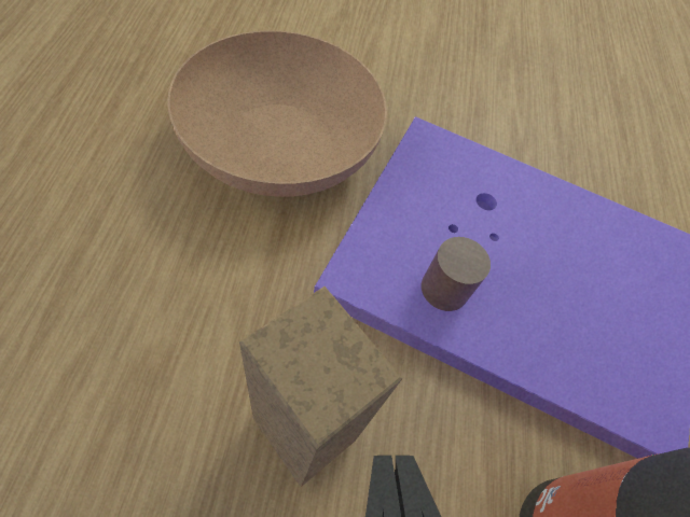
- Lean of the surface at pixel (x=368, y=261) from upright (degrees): 90
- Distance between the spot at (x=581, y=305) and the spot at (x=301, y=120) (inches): 8
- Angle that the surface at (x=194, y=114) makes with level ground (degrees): 45
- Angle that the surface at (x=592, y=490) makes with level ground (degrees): 90
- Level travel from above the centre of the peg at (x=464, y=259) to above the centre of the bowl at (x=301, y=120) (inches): 6
